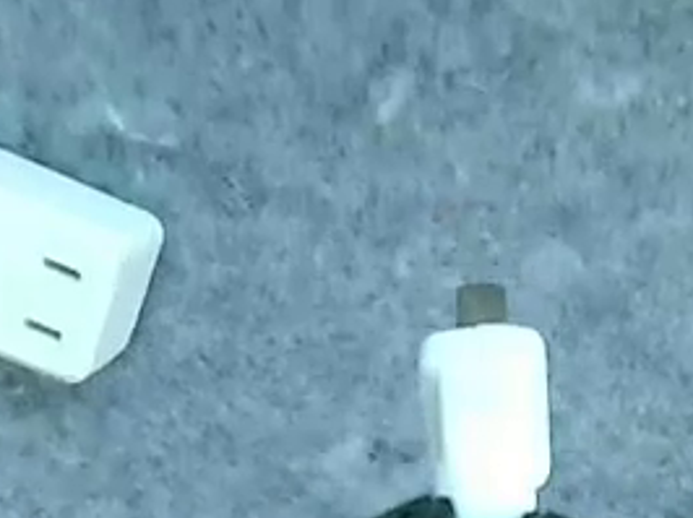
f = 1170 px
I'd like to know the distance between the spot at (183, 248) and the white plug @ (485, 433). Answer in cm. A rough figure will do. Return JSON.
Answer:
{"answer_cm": 11}
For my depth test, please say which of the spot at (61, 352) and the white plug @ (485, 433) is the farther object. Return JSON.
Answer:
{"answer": "spot at (61, 352)"}
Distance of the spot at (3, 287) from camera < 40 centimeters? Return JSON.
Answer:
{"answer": true}
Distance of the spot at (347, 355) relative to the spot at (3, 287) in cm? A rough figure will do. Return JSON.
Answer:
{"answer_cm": 6}
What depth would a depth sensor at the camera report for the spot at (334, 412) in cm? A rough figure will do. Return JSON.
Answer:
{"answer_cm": 23}
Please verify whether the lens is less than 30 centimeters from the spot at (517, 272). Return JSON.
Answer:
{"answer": true}
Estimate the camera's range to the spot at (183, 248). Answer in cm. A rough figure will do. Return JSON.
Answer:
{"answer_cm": 23}
